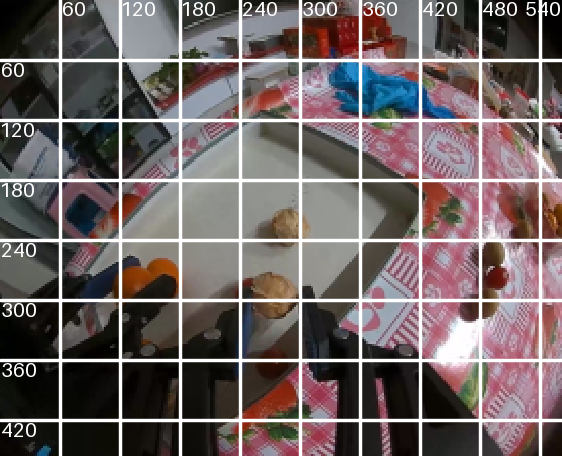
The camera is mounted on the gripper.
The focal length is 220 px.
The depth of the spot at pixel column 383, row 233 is 169 mm.
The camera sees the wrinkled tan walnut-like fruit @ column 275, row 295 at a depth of 106 mm.
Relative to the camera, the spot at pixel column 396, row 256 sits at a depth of 162 mm.
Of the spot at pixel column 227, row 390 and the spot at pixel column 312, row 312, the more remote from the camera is the spot at pixel column 227, row 390.
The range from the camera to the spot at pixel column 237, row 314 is 93 mm.
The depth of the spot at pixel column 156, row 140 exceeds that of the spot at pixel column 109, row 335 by 1091 mm.
